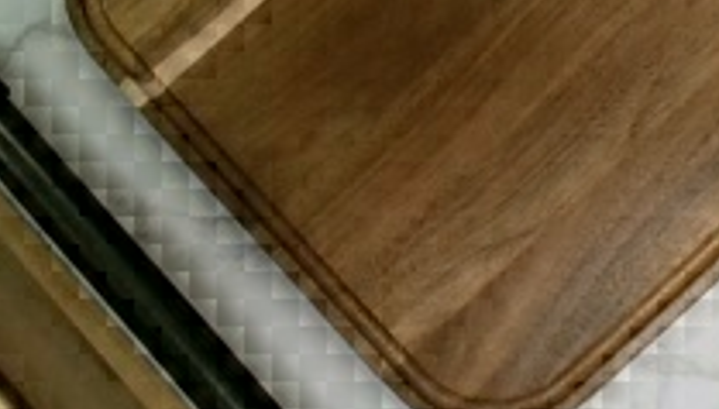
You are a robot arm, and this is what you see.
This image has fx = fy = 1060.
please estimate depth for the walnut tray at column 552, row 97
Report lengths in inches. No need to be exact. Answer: 18 in.
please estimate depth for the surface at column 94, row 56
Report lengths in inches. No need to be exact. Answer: 19 in.
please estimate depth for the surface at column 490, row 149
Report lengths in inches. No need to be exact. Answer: 18 in.
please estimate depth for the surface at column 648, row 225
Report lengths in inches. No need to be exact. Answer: 17 in.
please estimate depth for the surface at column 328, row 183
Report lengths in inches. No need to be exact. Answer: 18 in.
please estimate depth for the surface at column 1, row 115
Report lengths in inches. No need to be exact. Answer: 16 in.
